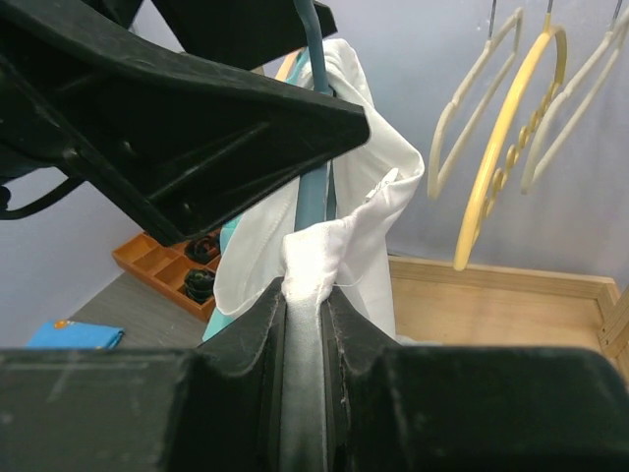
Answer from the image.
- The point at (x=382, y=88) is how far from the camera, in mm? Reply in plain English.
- The depth of the point at (x=382, y=88) is 686 mm.
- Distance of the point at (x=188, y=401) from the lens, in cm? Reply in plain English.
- The point at (x=188, y=401) sits 3.7 cm from the camera.
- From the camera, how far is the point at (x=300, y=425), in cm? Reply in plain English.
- The point at (x=300, y=425) has a depth from the camera of 10.0 cm.
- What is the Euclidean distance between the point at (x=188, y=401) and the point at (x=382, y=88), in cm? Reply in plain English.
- The point at (x=188, y=401) and the point at (x=382, y=88) sit about 72.3 cm from each other.
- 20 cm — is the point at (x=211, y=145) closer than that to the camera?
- Yes
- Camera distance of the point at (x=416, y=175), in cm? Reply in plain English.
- From the lens, the point at (x=416, y=175) is about 18.2 cm away.
